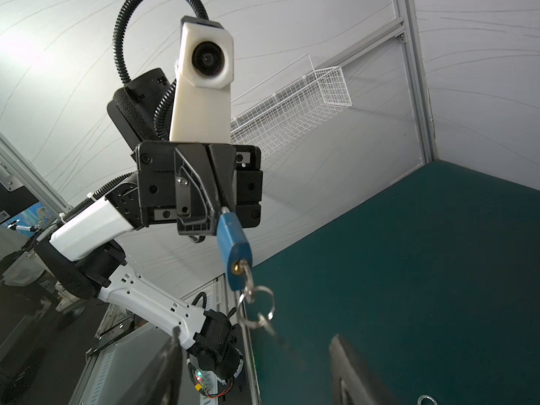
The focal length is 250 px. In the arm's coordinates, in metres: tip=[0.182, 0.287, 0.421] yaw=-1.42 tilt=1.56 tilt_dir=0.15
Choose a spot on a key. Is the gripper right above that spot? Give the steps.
Key: at (248, 281)
Where the gripper would land: below the picture
Error right in the picture: about 0.002 m
Error up in the picture: about 0.024 m
Picture right, in the arm's axes = (cos(yaw), sin(yaw)) = (cos(-1.42), sin(-1.42)) = (0.150, -0.989)
Picture up, in the arm's axes = (-sin(yaw), cos(yaw)) = (0.989, 0.150)
Move = error right * picture right + error up * picture up = 0.002 * (0.150, -0.989) + 0.024 * (0.989, 0.150) = (0.024, 0.002) m
New position = tip + move = (0.182, 0.287) + (0.024, 0.002) = (0.206, 0.289) m
Length of the move = sqrt(0.024^2 + 0.002^2) = 0.024 m
Lined up (within 0.02 m)? 0.024 >= 0.02, so no
